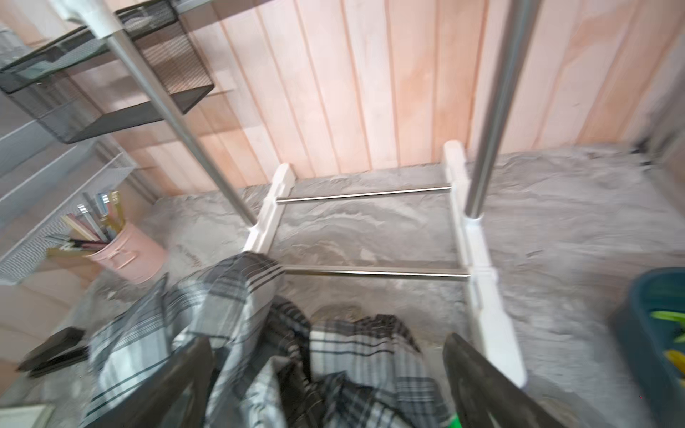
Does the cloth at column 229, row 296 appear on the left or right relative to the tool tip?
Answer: left
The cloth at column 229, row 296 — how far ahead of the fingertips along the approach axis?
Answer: roughly 3.8 in
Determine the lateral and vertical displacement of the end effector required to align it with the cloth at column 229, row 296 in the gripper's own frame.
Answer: left: 3.5 in, down: 2.8 in
